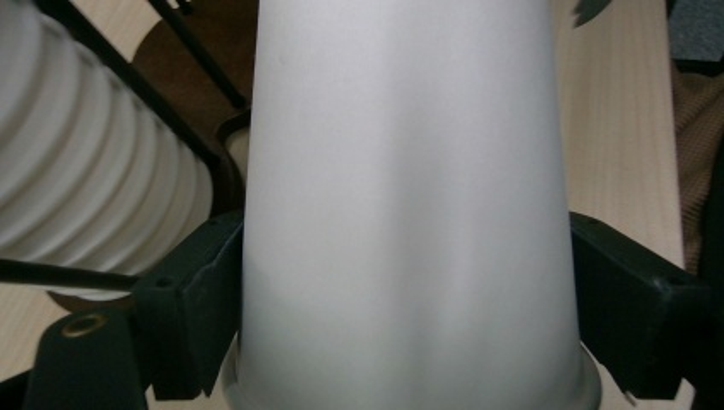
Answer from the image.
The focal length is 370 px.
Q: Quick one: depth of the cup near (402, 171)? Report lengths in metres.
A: 0.057 m
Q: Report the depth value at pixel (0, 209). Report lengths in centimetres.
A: 10.1 cm
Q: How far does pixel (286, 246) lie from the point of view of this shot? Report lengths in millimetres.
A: 64 mm
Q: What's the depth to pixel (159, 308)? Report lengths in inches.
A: 2.4 in
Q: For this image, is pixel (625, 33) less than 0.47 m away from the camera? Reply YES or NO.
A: YES
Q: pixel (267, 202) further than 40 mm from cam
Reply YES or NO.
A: YES
